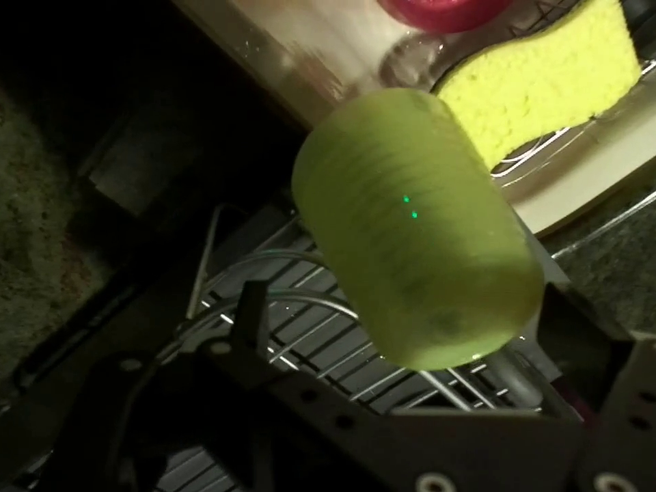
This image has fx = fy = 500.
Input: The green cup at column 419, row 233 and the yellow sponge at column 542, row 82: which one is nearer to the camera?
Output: green cup
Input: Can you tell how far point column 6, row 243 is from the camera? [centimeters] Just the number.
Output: 29.9
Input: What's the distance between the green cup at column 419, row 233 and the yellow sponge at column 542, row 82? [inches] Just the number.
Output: 8.6
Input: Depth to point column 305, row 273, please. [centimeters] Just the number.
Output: 28.3
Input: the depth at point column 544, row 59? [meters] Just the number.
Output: 0.312
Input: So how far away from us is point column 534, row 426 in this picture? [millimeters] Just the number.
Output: 95
